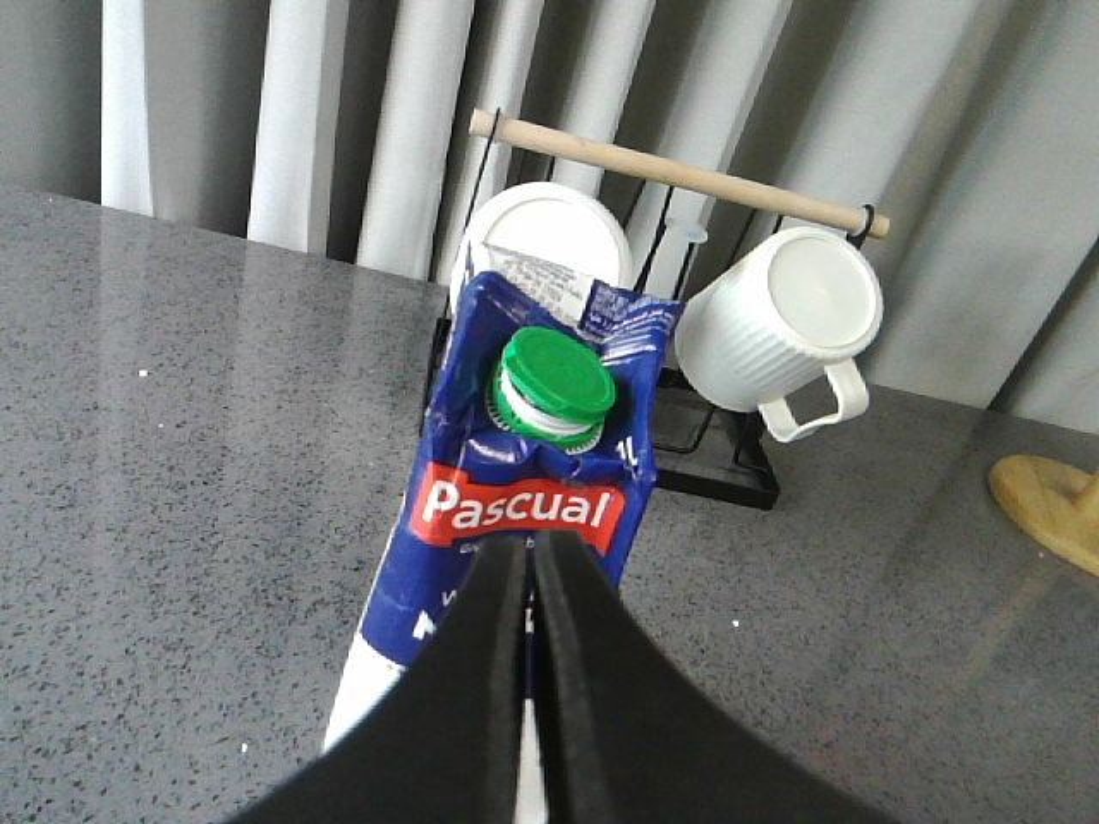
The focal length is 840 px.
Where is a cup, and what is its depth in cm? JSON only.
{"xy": [783, 321], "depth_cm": 42.7}
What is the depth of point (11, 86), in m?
0.589
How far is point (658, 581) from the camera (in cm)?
44.3
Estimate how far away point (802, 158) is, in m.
0.649
